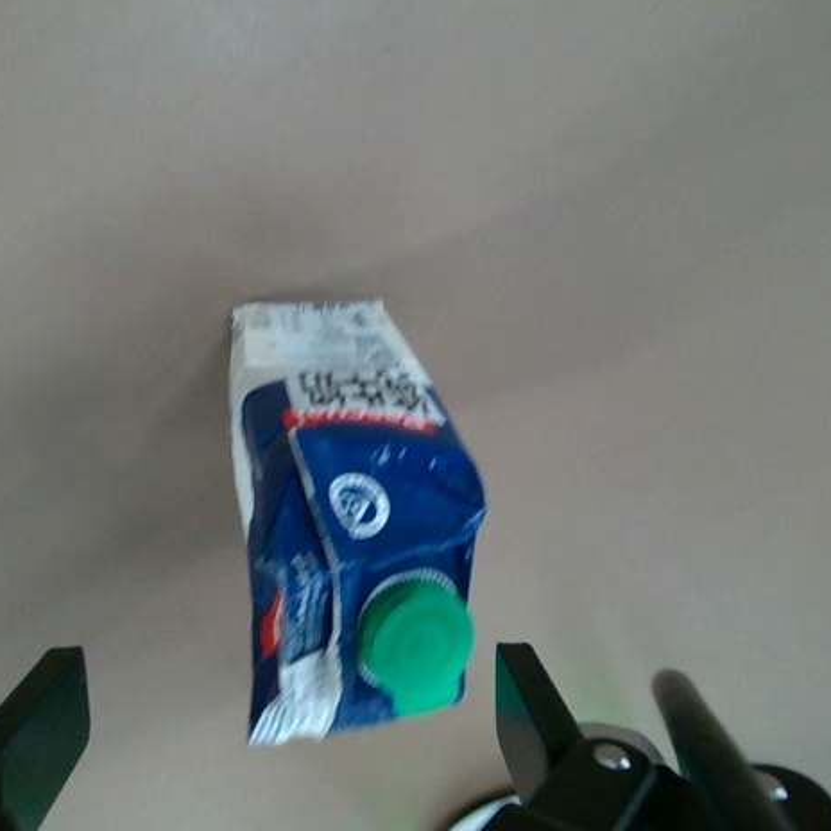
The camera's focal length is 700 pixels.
am i left of the green round cap located at (414,629) Yes.
how far do I still have to push forward to be even with the green round cap located at (414,629)
[cm] Digits only. 1.9
